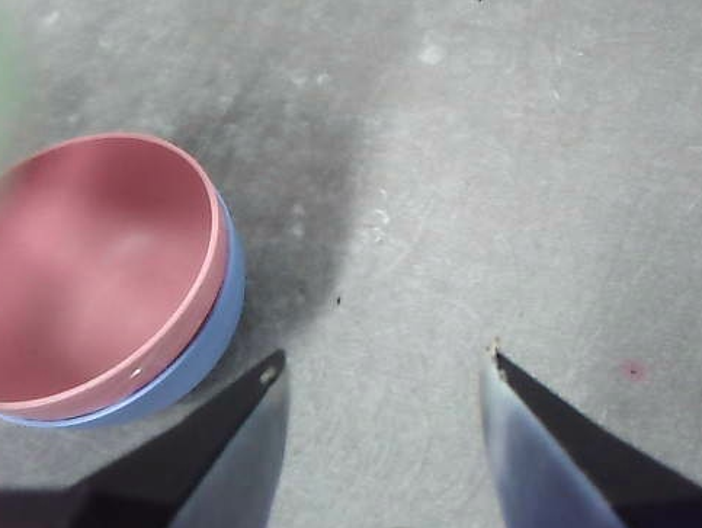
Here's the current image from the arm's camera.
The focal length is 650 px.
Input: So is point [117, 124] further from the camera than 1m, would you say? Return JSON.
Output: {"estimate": false}
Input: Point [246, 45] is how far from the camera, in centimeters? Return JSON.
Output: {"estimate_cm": 48.5}
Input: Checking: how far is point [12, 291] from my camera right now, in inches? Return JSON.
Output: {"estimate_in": 14.4}
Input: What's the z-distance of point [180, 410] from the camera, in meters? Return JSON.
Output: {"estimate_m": 0.368}
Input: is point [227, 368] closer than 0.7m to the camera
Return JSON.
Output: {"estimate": true}
